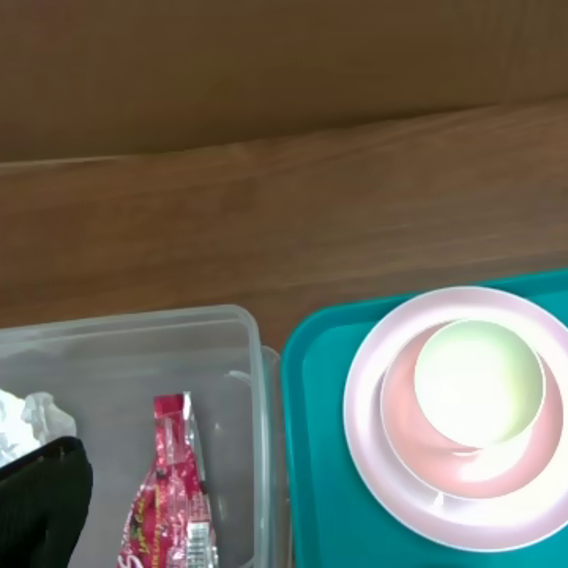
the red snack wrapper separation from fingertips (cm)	32.0
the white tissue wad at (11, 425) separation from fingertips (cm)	35.7
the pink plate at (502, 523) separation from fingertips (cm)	29.9
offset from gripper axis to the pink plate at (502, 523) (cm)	right: 11.1; down: 22.1
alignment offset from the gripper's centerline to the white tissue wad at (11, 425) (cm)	left: 23.1; down: 17.5
